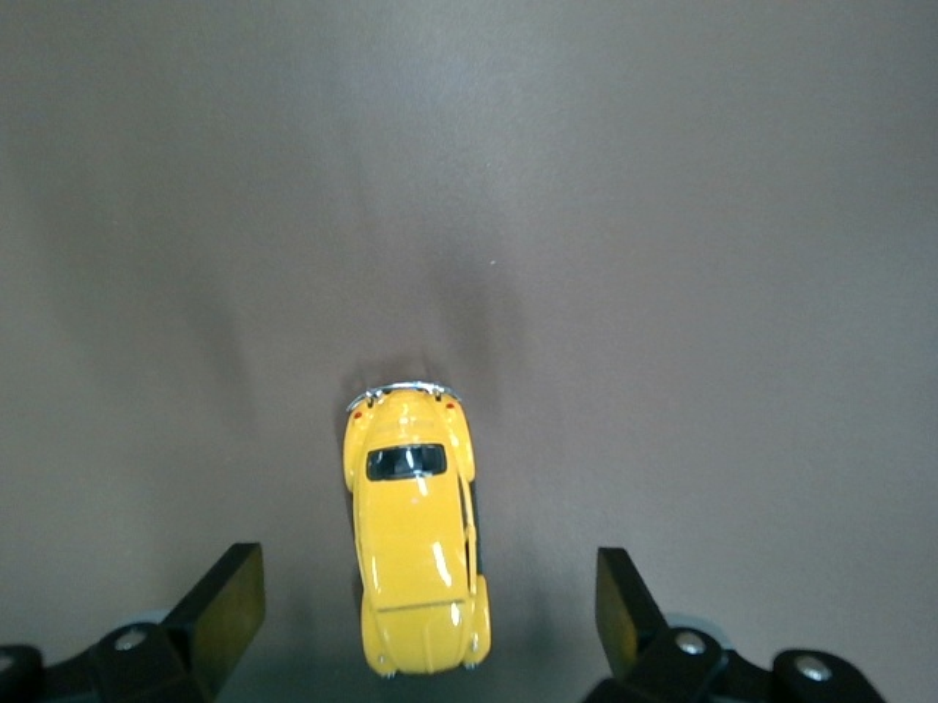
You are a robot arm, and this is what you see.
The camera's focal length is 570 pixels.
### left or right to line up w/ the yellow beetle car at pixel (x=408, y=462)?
Left.

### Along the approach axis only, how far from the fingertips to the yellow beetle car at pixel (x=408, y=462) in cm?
About 3.1 cm.

